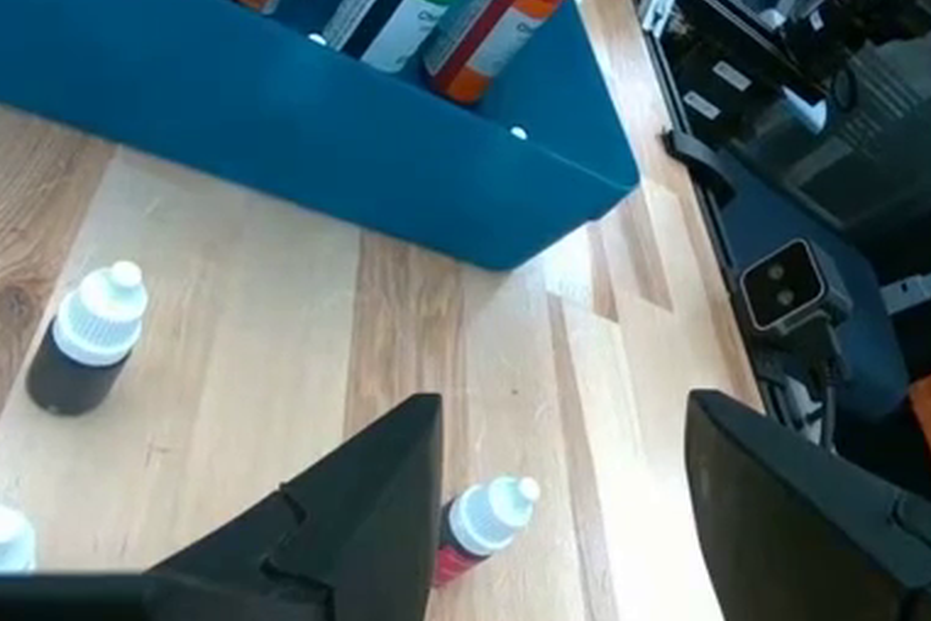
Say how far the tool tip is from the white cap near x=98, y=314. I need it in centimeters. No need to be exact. 12 centimeters
